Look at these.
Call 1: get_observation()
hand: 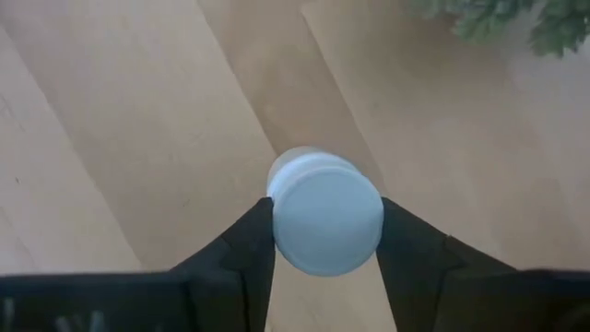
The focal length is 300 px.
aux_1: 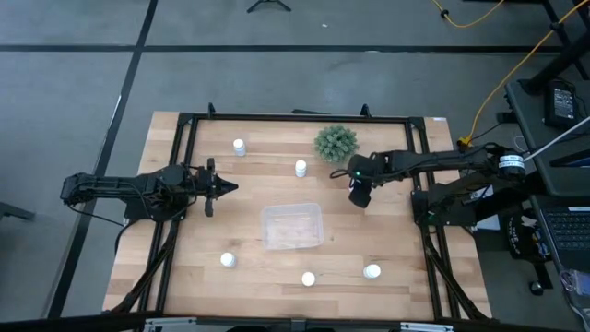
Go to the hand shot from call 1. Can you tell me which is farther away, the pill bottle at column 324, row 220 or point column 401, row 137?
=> Point column 401, row 137
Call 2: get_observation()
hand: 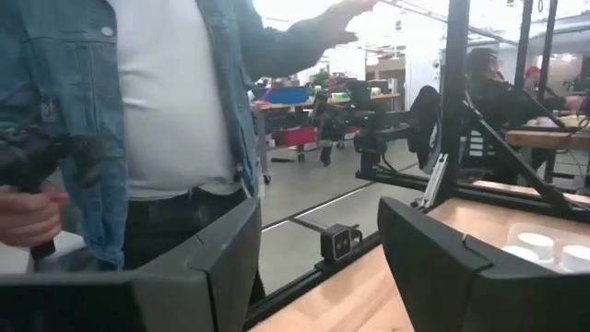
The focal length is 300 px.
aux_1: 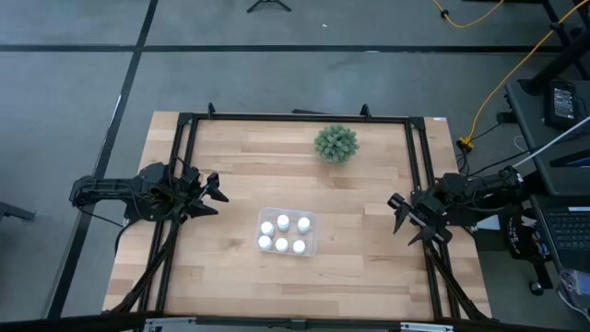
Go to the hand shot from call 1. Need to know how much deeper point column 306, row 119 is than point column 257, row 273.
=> 87 millimetres
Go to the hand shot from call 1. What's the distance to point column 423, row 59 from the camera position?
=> 162 millimetres
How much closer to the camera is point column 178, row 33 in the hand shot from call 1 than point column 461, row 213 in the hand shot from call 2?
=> 494 millimetres
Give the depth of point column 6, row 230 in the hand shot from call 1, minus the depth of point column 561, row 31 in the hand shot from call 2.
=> -2512 millimetres
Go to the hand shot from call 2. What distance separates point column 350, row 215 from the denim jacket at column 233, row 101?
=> 2040 millimetres
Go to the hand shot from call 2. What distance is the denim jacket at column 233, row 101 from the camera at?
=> 506 millimetres
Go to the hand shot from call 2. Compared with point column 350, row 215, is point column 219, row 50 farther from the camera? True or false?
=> False
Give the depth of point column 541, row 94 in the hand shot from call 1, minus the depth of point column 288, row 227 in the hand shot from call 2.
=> -2048 millimetres
